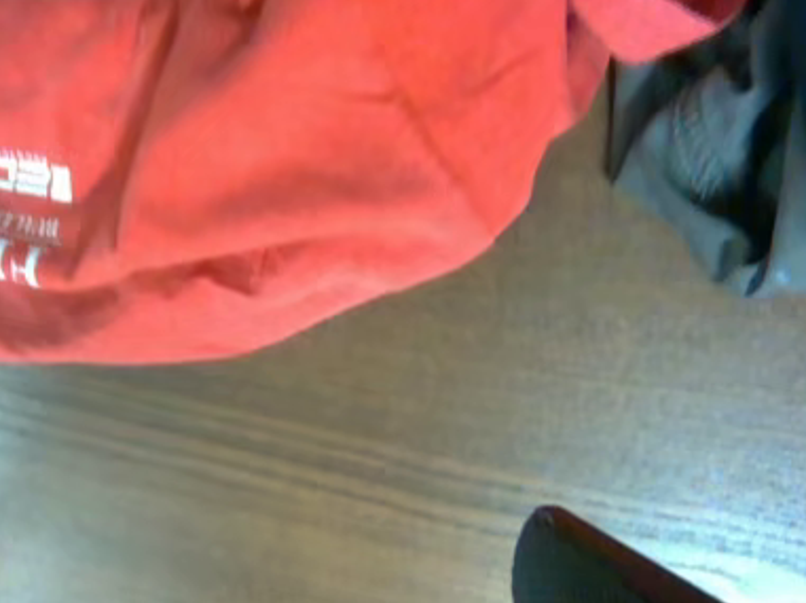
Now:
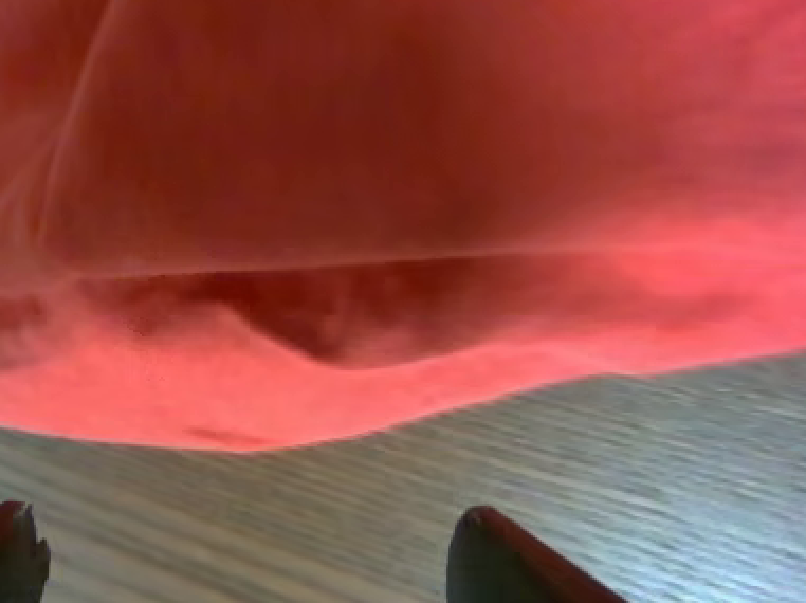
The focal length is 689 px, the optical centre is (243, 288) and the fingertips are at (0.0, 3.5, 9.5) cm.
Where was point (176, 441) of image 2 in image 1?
[189, 356]
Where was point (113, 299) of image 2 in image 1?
[151, 283]
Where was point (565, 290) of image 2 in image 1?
[349, 251]
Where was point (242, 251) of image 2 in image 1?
[212, 249]
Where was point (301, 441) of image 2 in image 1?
[255, 345]
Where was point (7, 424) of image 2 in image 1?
[99, 360]
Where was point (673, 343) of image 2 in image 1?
[402, 271]
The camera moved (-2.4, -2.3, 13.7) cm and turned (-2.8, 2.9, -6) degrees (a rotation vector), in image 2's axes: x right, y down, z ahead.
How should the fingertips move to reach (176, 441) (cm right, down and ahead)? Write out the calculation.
Match in image 1: (189, 356)
Lens distortion: small
Corrected for the turn = (189, 356) rotated by (2.8, -2.9, 6) degrees = (149, 315)
Parallax in y = 315 − 441 = -126 px
Pixels from centre = 315 − 288 = 27 px
Depth = (focal length × move down − pixels from centre × move ahead) ÷ parallax = (689 × (-2.3) − 27 × 13.7) ÷ (-126) = (-1584.7 − 369.9) ÷ (-126) = -1954.6 ÷ (-126) = 15.5 cm
Right of the camera = (x − centre x) × depth ÷ focal length = (176 − 243) × 15.5 ÷ 689 = -1.5 cm
Down from the camera = (y − centre y) × depth ÷ focal length = (441 − 288) × 15.5 ÷ 689 = 3.4 cm
Offset = (right, down, depth) − fingertips = (-1.5, 3.4, 15.5) − (0.0, 3.5, 9.5) = (-1.5, -0.1, 6.0) cm
Between the fingers? no
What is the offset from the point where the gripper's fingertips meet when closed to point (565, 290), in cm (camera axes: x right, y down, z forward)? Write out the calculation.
Match in image 1: (349, 251)
Lens distortion: small
Corrected for the turn = (349, 251) rotated by (2.8, -2.9, 6) degrees = (319, 227)
Parallax in x = 319 − 565 = -246 px
Pixels from centre = 319 − 243 = 76 px
Depth = (focal length × move right − pixels from centre × move ahead) ÷ parallax = (689 × (-2.4) − 76 × 13.7) ÷ (-246) = (-1653.6 − 1041.2) ÷ (-246) = -2694.8 ÷ (-246) = 11.0 cm
Right of the camera = (x − centre x) × depth ÷ focal length = (565 − 243) × 11.0 ÷ 689 = 5.1 cm
Down from the camera = (y − centre y) × depth ÷ focal length = (290 − 288) × 11.0 ÷ 689 = 0.0 cm
Offset = (right, down, depth) − fingertips = (5.1, 0.0, 11.0) − (0.0, 3.5, 9.5) = (5.1, -3.5, 1.5) cm
Between the fingers? no
